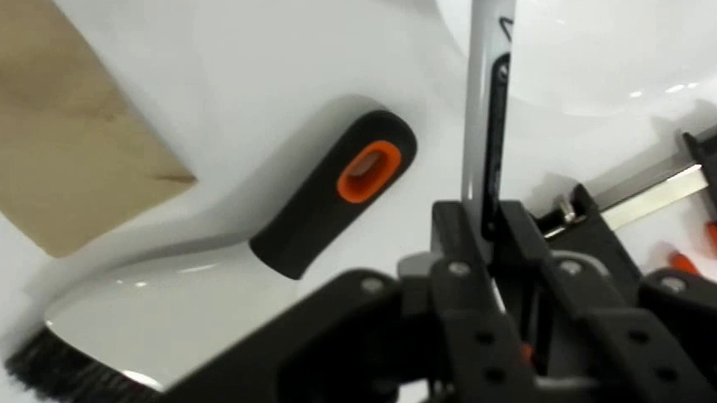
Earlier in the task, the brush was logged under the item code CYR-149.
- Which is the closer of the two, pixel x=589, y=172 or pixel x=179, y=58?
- Pixel x=179, y=58 sits closer.
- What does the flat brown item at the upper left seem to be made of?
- Brown paper or cardboard
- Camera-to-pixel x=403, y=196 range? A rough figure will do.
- The camera is 0.35 m from pixel x=403, y=196.
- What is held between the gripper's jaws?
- A thin pale grey object with a black strip
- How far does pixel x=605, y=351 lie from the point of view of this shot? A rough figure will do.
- Roughly 0.10 m from the viewpoint.
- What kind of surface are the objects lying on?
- A plain white surface
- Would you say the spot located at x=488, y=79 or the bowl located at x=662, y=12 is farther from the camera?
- The bowl is deeper.
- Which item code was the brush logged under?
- CYR-149
